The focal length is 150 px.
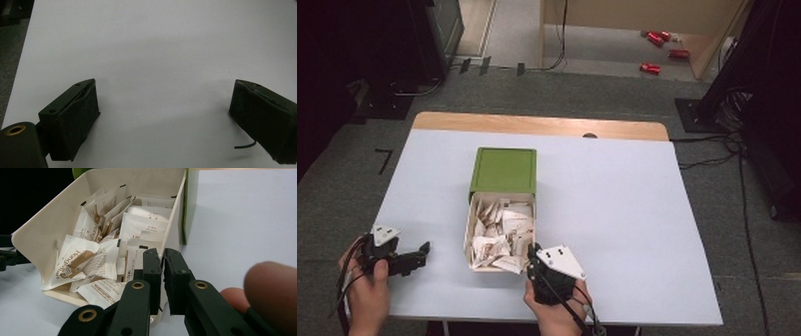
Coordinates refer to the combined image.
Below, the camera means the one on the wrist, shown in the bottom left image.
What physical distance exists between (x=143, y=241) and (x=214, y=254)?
0.425 ft

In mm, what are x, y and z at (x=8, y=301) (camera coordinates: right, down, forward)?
(-205, 74, 223)

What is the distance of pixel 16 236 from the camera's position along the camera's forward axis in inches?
4.62

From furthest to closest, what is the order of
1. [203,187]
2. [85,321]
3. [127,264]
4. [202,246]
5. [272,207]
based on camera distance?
1. [203,187]
2. [272,207]
3. [202,246]
4. [127,264]
5. [85,321]

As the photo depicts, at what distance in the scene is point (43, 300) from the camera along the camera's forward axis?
0.216m

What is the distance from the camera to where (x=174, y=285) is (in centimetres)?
7.4

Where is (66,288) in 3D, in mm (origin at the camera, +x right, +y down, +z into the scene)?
(-87, 39, 161)

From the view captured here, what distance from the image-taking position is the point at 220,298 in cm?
6.1

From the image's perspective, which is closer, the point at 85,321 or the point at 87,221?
the point at 85,321

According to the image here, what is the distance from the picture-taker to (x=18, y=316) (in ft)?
0.678

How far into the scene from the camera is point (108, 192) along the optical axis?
19.2 cm

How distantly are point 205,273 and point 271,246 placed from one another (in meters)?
0.106

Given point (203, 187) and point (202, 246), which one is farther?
point (203, 187)

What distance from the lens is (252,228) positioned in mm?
242

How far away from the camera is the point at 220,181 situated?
353mm

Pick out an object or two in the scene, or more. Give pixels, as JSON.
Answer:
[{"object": "drawer wall", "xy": [174, 220]}]

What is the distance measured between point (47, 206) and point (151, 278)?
0.140 metres

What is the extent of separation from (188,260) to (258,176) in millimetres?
290
